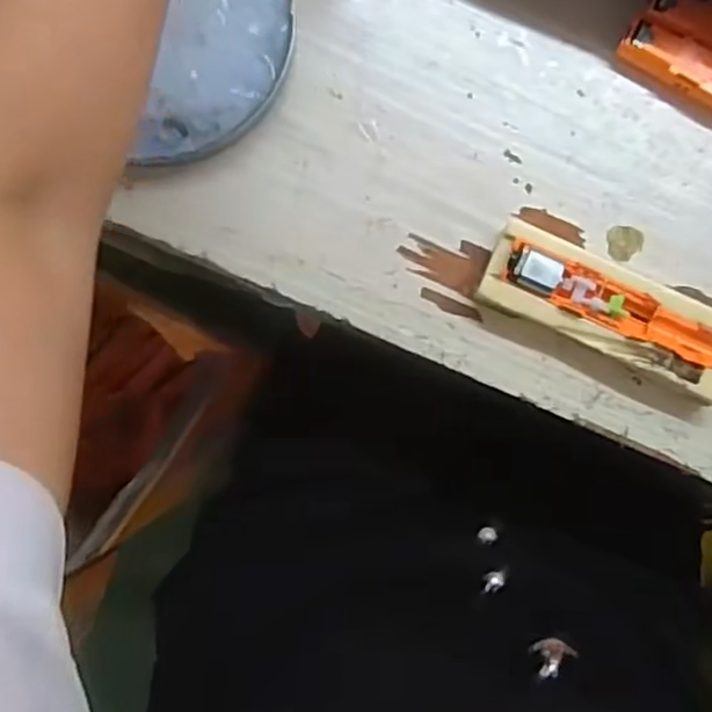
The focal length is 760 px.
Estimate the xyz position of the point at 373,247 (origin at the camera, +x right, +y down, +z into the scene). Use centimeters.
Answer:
(1.3, -5.8, 40.5)

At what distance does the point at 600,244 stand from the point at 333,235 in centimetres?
14.2

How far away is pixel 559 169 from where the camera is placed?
1.304ft

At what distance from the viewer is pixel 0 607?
186mm

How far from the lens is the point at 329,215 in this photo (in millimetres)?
407

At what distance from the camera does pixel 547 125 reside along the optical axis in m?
0.398

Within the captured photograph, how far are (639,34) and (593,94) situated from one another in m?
0.038

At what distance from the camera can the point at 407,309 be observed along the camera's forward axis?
1.320 ft

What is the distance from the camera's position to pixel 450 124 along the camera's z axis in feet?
1.317

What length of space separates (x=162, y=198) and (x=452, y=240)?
0.491ft

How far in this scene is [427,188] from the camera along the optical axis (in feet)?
1.324

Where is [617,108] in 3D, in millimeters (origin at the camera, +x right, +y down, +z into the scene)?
(145, -137, 396)

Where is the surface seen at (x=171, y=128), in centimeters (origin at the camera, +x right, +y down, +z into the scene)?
(-8.8, -11.7, 41.0)

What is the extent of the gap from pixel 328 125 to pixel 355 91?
0.076ft

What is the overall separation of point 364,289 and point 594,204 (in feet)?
0.432

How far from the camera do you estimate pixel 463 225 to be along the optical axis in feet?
1.317

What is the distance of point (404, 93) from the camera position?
0.403 meters
